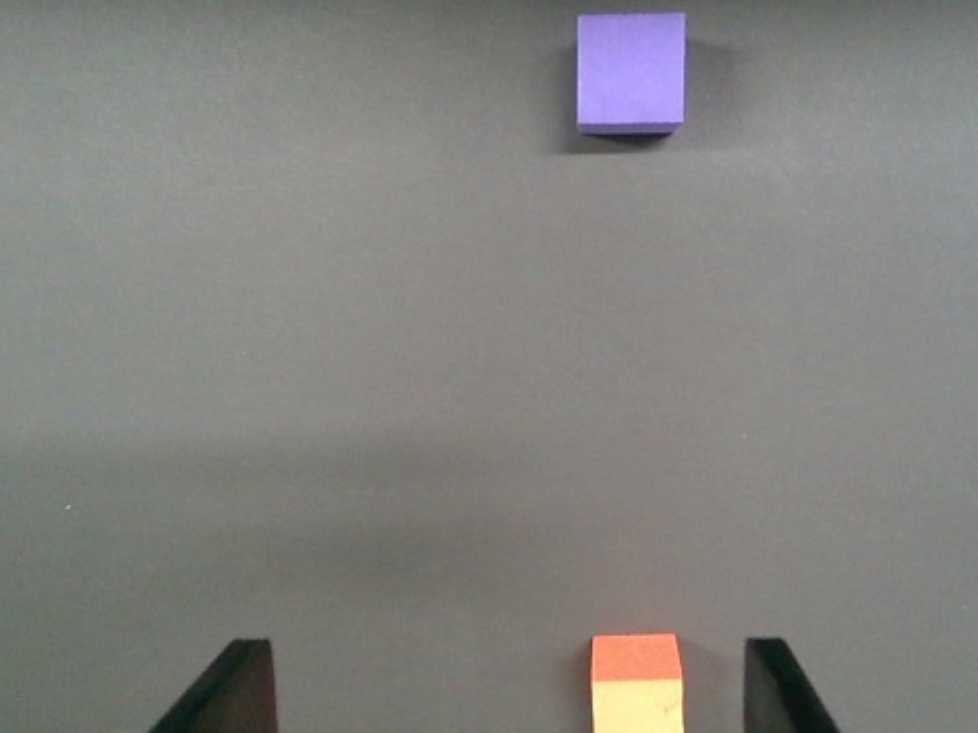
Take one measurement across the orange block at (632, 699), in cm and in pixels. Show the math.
Actual span: about 6.3 cm
Edge pixels: (591, 699), (684, 699)
Span in pixels = 684 - 591 = 93 px
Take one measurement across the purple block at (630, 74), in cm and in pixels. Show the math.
Actual span: about 6.3 cm
Edge pixels: (577, 74), (684, 74)
Span in pixels = 684 - 577 = 107 px
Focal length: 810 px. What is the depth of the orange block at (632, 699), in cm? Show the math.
Depth = focal length * actual span / span in pixels = 810 * 6.3 / 93 = 54.9 cm
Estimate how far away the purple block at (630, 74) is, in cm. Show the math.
Depth = focal length * actual span / span in pixels = 810 * 6.3 / 107 = 47.7 cm
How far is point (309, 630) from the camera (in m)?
0.606
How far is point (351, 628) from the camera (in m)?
0.603
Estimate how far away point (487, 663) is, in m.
0.602
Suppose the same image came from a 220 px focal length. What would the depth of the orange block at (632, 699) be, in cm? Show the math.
Depth = focal length * actual span / span in pixels = 220 * 6.3 / 93 = 14.9 cm
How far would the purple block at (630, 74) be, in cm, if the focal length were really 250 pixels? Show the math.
Depth = focal length * actual span / span in pixels = 250 * 6.3 / 107 = 14.7 cm
